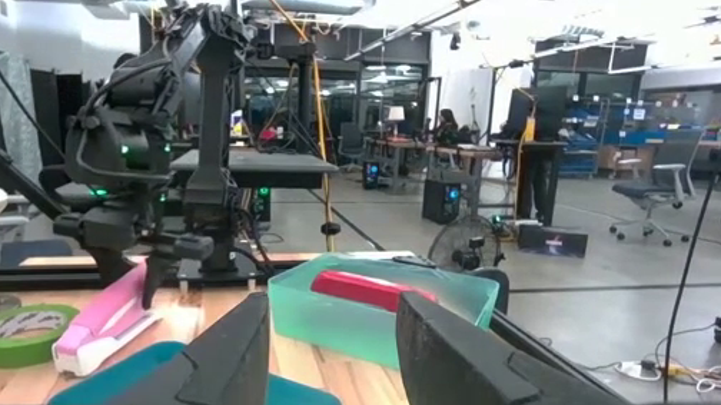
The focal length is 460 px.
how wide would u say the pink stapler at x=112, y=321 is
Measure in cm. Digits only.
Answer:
6.3
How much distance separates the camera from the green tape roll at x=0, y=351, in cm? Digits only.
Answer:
48.7
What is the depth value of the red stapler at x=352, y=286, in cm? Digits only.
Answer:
58.1
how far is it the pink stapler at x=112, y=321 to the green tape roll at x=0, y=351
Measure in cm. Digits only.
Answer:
11.5
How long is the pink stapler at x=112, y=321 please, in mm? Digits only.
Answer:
122
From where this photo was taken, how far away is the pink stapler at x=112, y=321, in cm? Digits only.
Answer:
51.9
